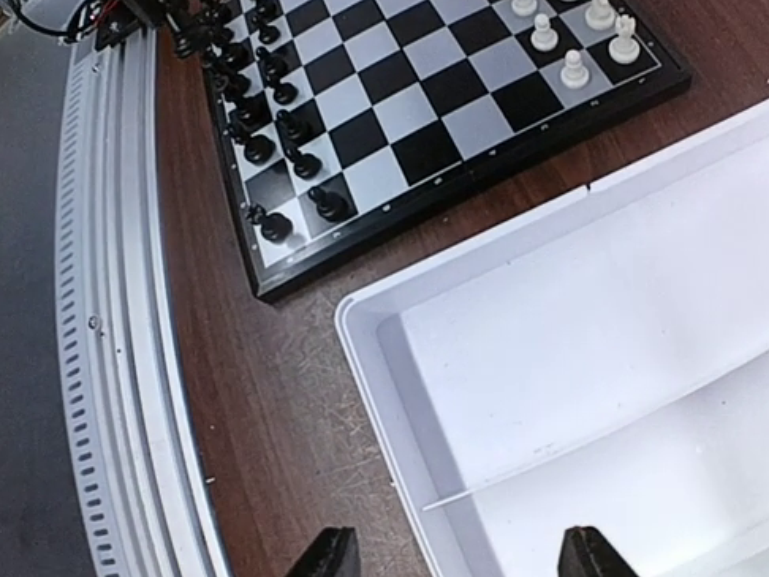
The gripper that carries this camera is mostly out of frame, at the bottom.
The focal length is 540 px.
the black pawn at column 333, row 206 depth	292 millimetres
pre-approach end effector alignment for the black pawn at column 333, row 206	68 millimetres left; 2 millimetres up
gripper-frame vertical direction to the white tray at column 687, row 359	down
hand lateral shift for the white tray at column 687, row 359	113 millimetres right
